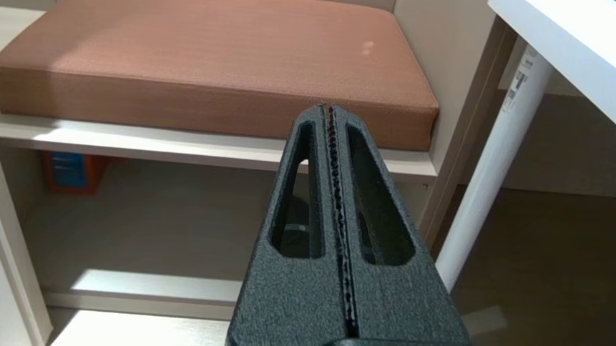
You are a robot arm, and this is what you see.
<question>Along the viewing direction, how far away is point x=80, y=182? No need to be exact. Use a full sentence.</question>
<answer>In this image, the depth of point x=80, y=182 is roughly 1019 millimeters.</answer>
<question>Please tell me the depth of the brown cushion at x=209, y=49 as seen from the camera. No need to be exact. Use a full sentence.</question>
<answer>From where the picture was taken, the brown cushion at x=209, y=49 is about 742 millimeters away.</answer>
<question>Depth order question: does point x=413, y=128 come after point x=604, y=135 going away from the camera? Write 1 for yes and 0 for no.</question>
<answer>0</answer>
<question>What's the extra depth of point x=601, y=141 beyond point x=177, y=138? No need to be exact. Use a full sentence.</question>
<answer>With point x=177, y=138 set to zero depth, point x=601, y=141 sits at 610 millimeters.</answer>
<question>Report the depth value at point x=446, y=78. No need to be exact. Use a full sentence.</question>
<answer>Point x=446, y=78 lies at roughly 699 millimeters from the camera.</answer>
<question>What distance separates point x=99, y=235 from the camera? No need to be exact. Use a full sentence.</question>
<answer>The z-distance from the camera to point x=99, y=235 is 963 millimeters.</answer>
